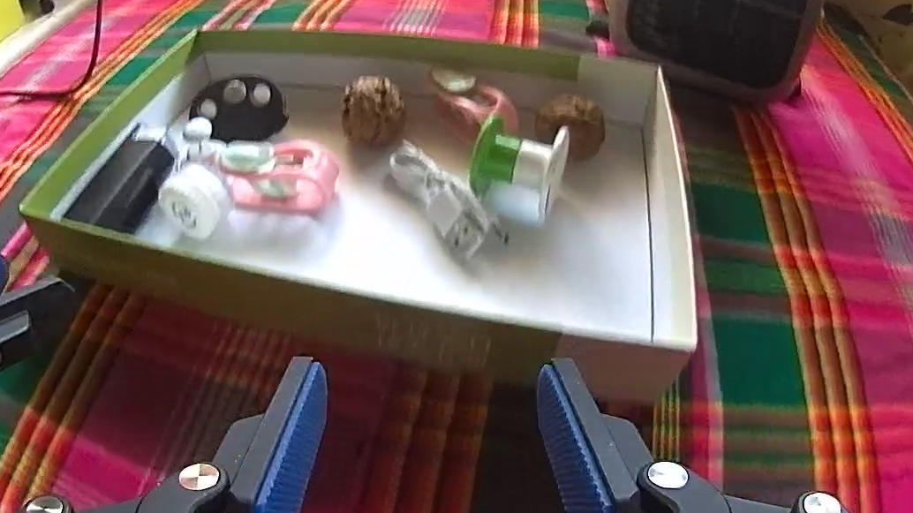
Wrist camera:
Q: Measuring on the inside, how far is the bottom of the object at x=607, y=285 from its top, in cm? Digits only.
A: 3.6
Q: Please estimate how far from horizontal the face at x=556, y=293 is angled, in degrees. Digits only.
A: 2
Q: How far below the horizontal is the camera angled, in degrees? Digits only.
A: 49
